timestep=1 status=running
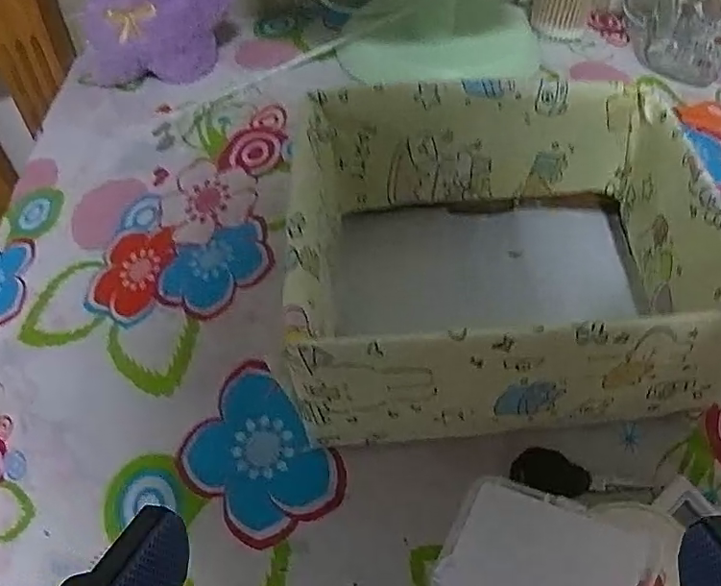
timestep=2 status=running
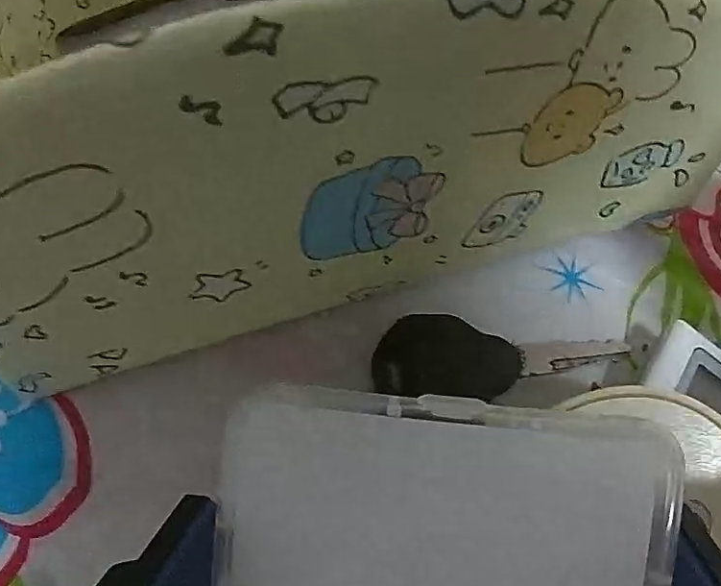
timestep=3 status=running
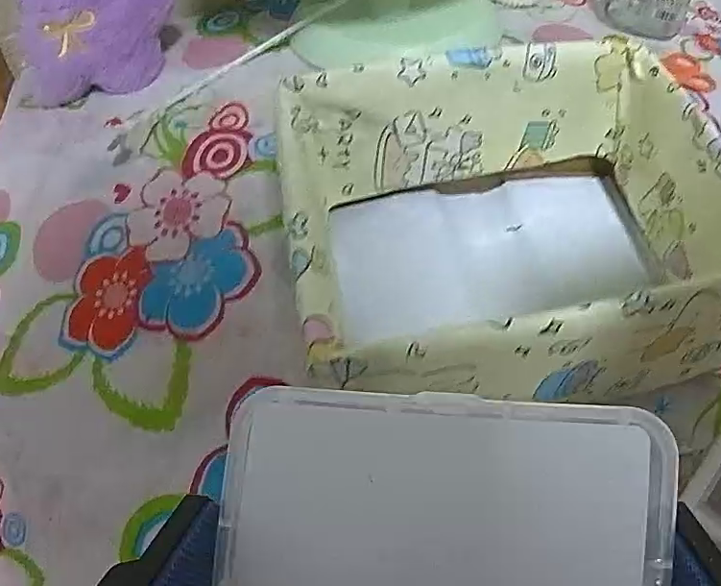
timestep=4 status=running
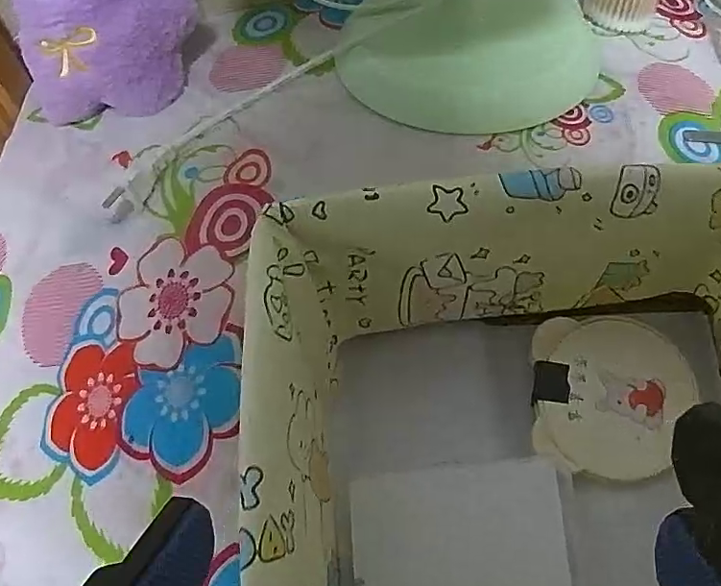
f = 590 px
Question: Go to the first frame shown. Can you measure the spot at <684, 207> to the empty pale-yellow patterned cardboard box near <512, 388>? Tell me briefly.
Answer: It's about 5.2 inches.

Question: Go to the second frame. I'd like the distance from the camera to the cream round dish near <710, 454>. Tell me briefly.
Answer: It's 4.4 inches away.

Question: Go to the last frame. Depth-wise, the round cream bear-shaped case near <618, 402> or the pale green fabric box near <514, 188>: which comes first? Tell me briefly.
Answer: The pale green fabric box is nearer the lens.

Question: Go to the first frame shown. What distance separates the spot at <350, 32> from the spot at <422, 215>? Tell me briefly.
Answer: They're about 8.9 inches apart.

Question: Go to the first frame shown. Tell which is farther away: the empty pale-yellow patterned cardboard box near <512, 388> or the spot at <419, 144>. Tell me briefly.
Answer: The spot at <419, 144> lies farther out.

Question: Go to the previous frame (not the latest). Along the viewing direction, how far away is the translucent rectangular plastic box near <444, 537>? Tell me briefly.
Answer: The camera is 3.7 inches from the translucent rectangular plastic box near <444, 537>.

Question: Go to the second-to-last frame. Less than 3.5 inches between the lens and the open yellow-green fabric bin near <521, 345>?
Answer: No

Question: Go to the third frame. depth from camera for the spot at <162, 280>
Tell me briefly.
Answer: 12.7 inches from the camera.

